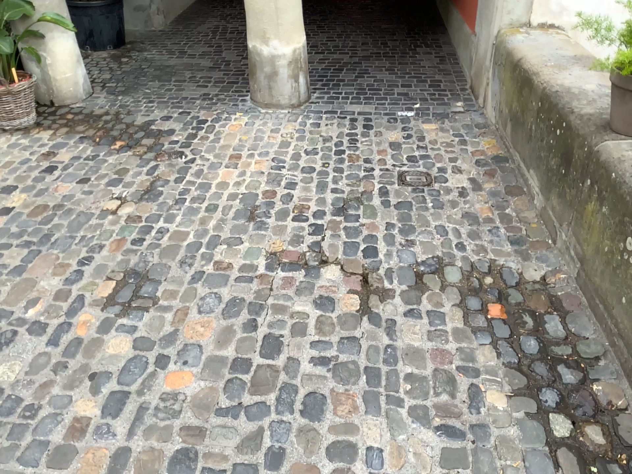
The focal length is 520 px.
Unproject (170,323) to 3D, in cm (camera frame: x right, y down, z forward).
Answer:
(-56, 34, 209)

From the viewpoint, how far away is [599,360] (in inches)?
74.5

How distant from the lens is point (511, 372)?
188cm

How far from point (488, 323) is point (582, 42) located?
1.86 metres

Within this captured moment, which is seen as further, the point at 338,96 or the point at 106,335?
the point at 338,96

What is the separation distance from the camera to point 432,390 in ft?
5.95

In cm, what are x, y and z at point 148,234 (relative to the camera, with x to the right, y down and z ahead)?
(-81, -1, 261)

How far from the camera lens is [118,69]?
4758 mm

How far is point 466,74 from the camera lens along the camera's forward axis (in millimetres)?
4082

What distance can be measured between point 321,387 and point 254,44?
2.62m

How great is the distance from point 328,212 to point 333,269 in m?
0.46

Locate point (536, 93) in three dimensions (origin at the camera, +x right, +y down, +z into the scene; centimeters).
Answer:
(114, -73, 264)

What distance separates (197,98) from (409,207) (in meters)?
2.15

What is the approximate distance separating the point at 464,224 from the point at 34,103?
3.05 metres

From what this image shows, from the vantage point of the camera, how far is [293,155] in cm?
328

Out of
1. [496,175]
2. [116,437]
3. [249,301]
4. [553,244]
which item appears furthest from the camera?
[496,175]

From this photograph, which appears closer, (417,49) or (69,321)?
(69,321)

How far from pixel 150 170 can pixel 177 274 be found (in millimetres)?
1054

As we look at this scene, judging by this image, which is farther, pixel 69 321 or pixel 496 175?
pixel 496 175

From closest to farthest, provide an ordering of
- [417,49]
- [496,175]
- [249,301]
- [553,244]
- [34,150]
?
[249,301] < [553,244] < [496,175] < [34,150] < [417,49]

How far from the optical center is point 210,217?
2732mm

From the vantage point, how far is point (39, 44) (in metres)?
3.70

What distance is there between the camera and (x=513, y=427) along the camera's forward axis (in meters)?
1.69
